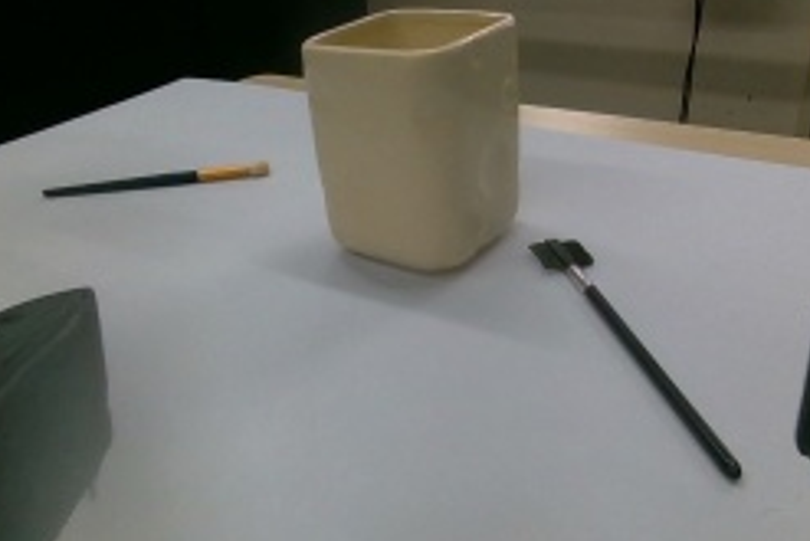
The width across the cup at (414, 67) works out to 9.7cm.
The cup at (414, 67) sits 29.5cm from the camera.
